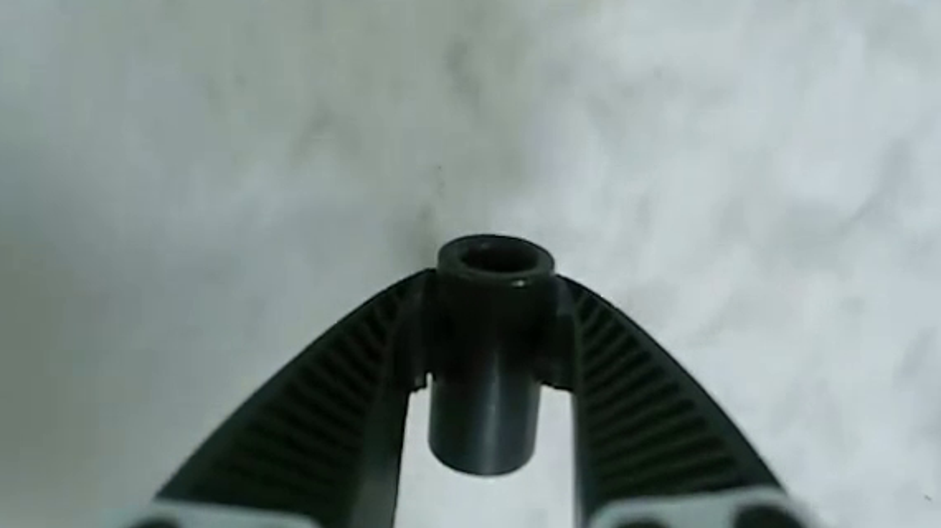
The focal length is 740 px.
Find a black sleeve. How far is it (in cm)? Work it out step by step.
Position in the image: (489, 363)
Opposite edges: (497, 236), (497, 476)
Size in the image = 476 - 236 = 240 px
Physical size ≈ 4.0 cm
Depth = focal length × physical size / size in the image = 740 × 4.0 / 240 = 12.3 cm
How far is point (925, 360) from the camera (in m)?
0.147
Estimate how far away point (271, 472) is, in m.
0.085
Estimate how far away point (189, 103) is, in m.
0.133
